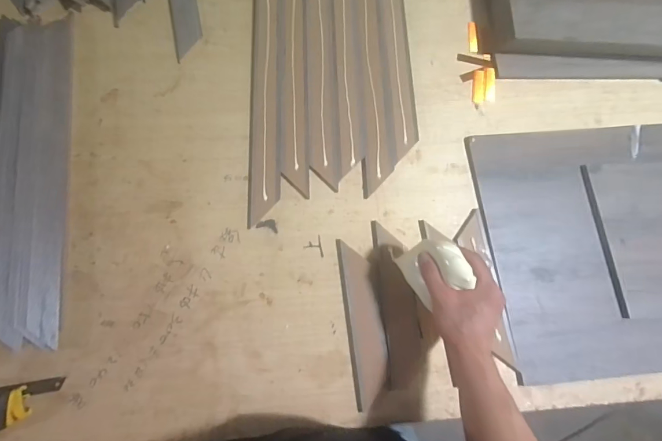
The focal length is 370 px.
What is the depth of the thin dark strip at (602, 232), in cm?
56.1
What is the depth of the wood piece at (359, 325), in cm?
52.2
